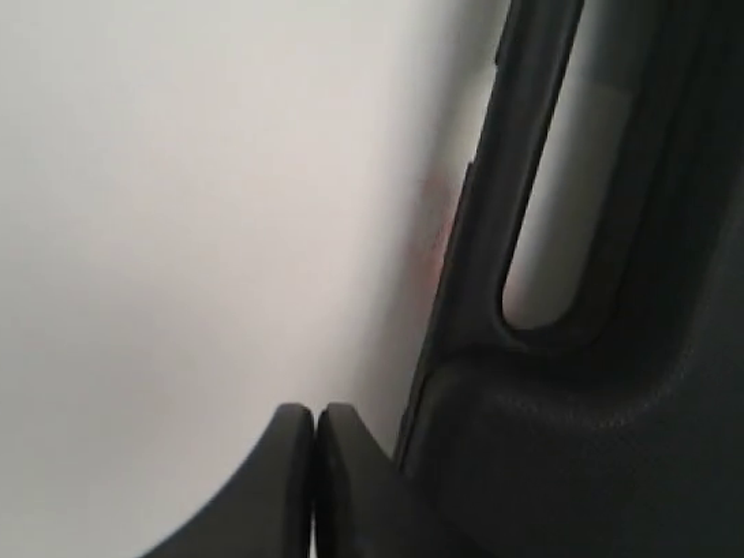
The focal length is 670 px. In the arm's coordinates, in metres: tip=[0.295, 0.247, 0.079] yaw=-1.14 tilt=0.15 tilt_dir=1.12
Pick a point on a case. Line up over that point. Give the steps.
Case: pixel (580, 493)
Spot straight below the gripper: (335, 344)
Offset right in the image ≈ 0.057 m
Offset up in the image ≈ -0.014 m
Image right, in the arm's axes = (cos(yaw), sin(yaw)) = (cos(-1.14), sin(-1.14)) = (0.418, -0.909)
Image up, in the arm's axes = (-sin(yaw), cos(yaw)) = (0.909, 0.418)
Move = offset right × image right + offset up × image up = 0.057 × (0.418, -0.909) + (-0.014) × (0.909, 0.418) = (0.011, -0.058) m
New position = tip + move = (0.295, 0.247) + (0.011, -0.058) = (0.306, 0.189) m
Distance to move = √(0.011² + (-0.058)²) = 0.059 m
Lined up before the move (within 0.02 m)? 0.059 ≥ 0.02, so no
